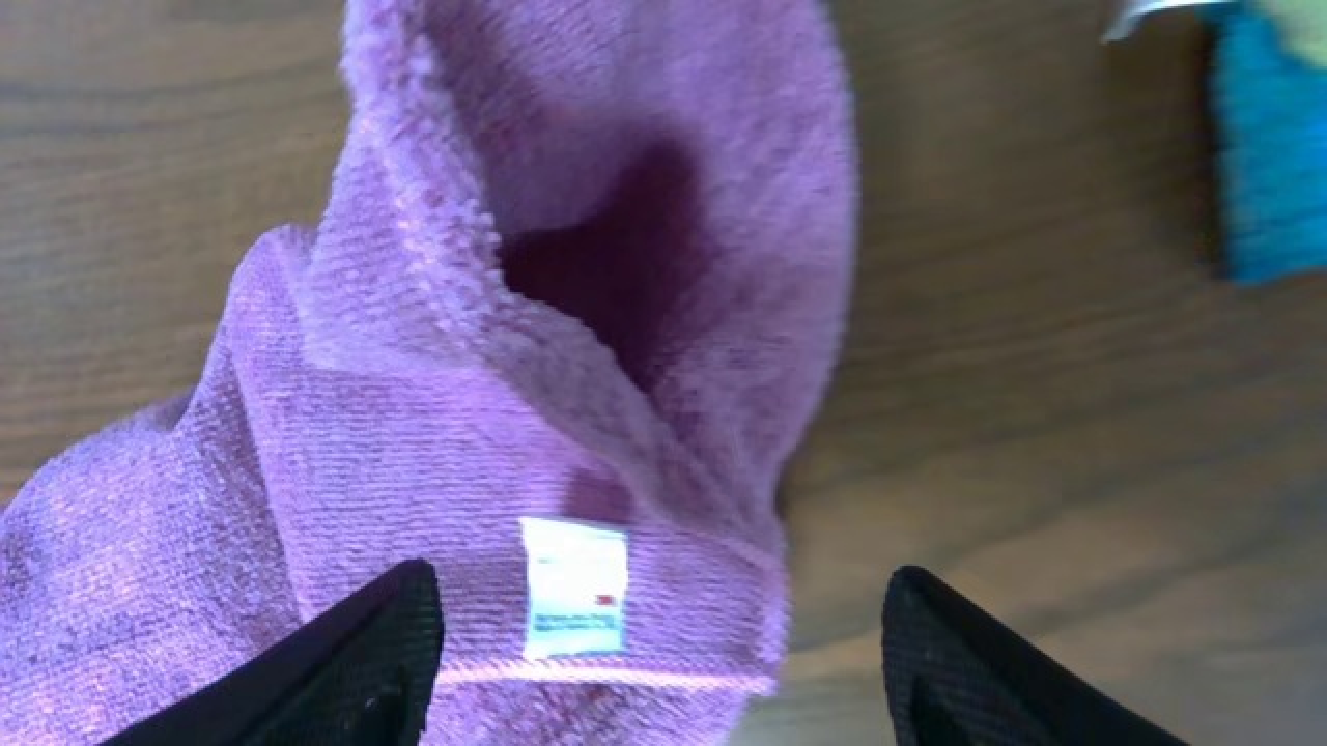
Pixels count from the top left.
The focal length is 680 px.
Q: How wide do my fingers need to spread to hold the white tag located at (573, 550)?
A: 21 millimetres
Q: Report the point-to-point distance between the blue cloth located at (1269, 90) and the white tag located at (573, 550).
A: 201 millimetres
